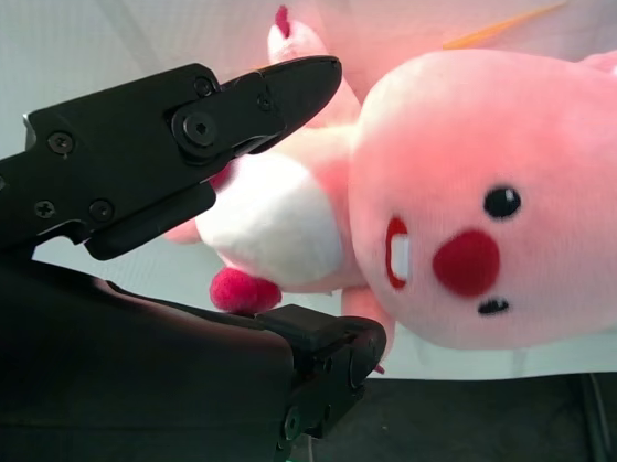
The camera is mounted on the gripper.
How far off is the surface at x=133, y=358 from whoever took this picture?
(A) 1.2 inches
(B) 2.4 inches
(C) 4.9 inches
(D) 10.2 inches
(B)
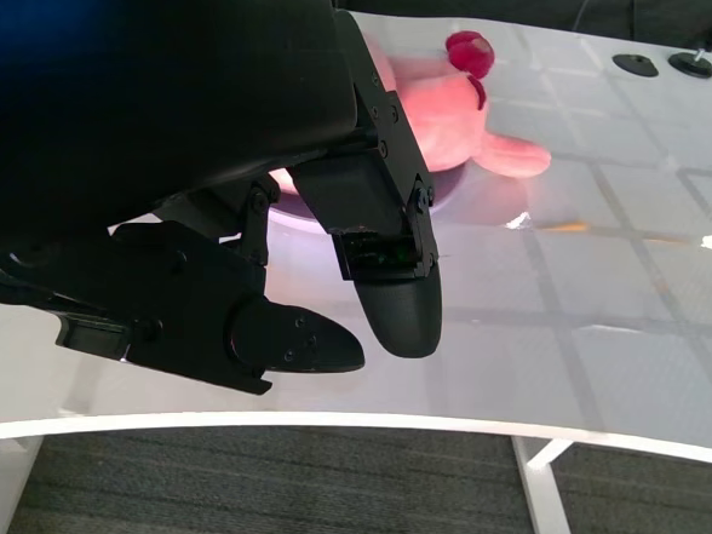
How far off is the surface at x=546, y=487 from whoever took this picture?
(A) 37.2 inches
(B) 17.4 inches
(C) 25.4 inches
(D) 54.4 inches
(A)
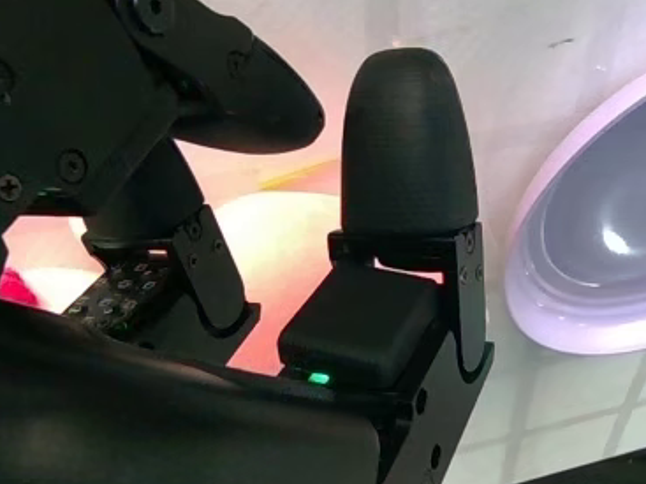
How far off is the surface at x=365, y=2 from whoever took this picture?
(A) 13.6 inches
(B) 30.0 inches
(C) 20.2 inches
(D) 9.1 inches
(D)
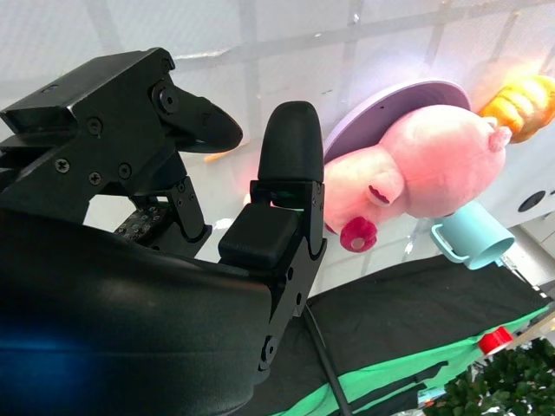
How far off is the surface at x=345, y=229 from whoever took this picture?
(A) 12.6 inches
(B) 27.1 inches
(A)
